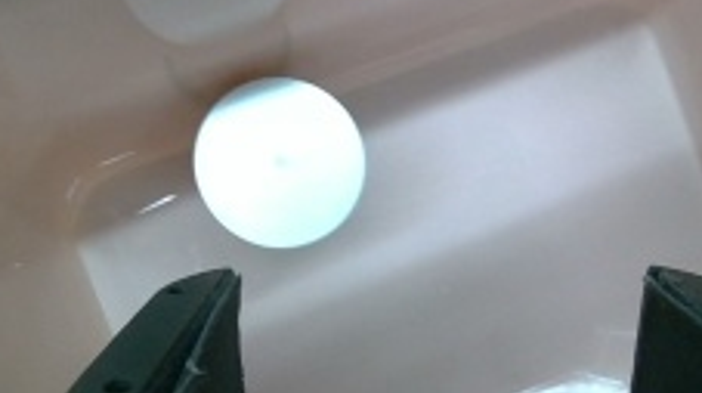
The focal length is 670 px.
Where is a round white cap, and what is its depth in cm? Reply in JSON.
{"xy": [279, 162], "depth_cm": 15.9}
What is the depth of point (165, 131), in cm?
20.0
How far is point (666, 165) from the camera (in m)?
0.23
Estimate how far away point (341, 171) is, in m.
0.16
